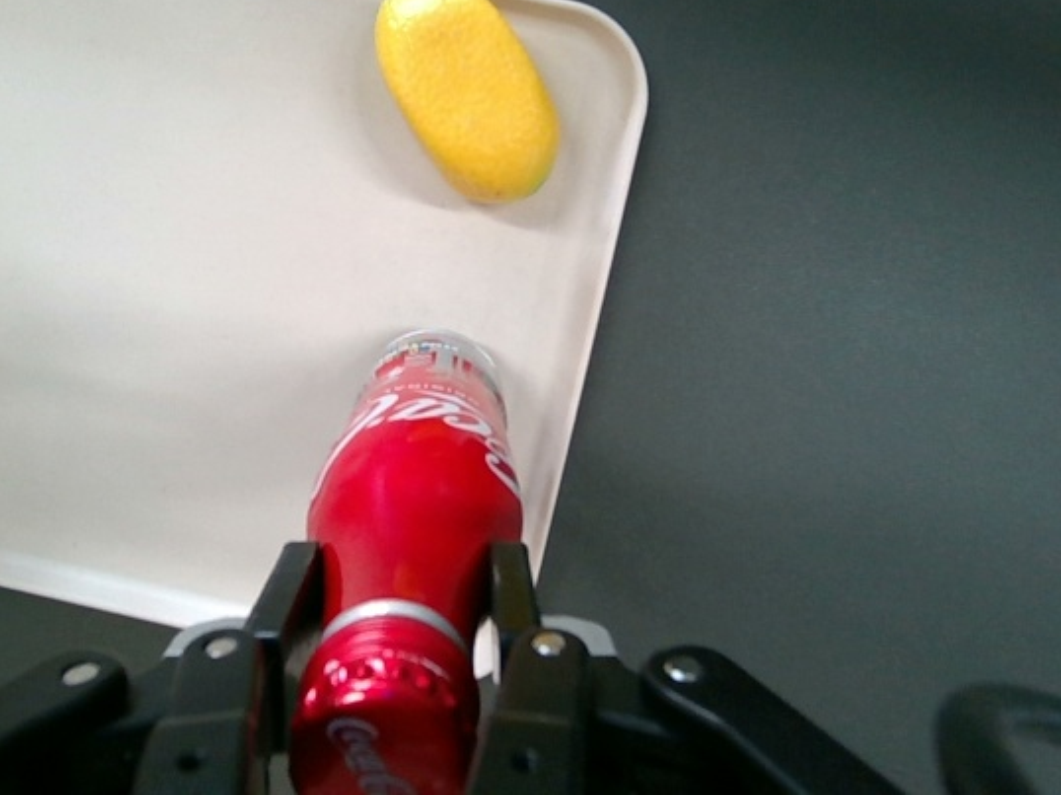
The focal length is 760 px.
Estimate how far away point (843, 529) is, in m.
0.31
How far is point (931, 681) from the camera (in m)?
0.31
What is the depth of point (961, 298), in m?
0.30
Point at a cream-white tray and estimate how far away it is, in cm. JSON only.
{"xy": [101, 281], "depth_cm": 30.5}
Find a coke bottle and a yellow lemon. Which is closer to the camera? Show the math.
Coke bottle: at (405, 511), depth ≈ 15.3 cm
Yellow lemon: at (470, 85), depth ≈ 25.4 cm
Comparison: 15.3 < 25.4
Closer: coke bottle
